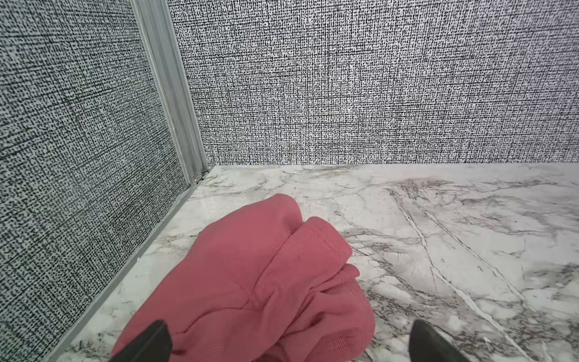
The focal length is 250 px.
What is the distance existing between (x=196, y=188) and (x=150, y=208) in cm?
8.5

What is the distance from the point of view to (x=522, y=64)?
41.2cm

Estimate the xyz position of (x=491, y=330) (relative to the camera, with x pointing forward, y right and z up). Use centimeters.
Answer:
(20.5, 17.1, -11.8)

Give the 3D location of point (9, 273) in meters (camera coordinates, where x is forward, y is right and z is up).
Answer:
(0.231, -0.275, -0.085)

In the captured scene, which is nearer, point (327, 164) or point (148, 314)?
point (148, 314)

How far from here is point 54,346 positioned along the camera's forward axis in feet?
0.87

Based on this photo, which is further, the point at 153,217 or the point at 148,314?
the point at 153,217

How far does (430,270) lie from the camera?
0.26 metres

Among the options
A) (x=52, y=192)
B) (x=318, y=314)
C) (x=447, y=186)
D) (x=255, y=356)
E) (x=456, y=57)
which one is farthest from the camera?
(x=456, y=57)

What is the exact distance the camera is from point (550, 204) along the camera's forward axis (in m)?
0.34

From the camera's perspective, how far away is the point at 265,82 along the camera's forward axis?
0.47 metres

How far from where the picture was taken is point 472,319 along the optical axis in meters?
0.21

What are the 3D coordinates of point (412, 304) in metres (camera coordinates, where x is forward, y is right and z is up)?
(0.231, 0.117, -0.110)

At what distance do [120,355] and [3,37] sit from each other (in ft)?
1.09

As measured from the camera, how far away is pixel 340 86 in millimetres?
460

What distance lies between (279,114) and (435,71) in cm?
27.9

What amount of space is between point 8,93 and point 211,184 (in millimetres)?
259

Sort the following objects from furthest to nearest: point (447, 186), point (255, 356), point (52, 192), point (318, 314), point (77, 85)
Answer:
1. point (447, 186)
2. point (77, 85)
3. point (52, 192)
4. point (318, 314)
5. point (255, 356)

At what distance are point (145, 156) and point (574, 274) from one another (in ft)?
1.88

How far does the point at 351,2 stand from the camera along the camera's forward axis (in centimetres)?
40.2

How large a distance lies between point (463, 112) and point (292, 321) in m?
0.46

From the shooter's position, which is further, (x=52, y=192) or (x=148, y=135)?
(x=148, y=135)

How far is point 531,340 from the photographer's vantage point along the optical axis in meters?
0.20
